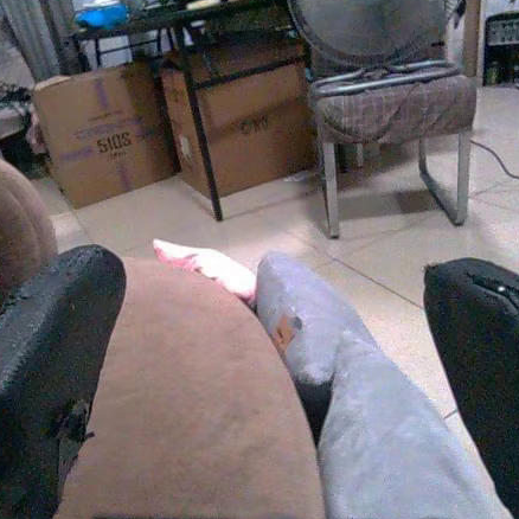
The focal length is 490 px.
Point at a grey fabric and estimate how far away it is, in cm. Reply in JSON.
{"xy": [397, 114], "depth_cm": 123.8}
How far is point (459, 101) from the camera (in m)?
1.213
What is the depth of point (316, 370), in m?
0.438
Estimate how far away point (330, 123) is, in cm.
127.1
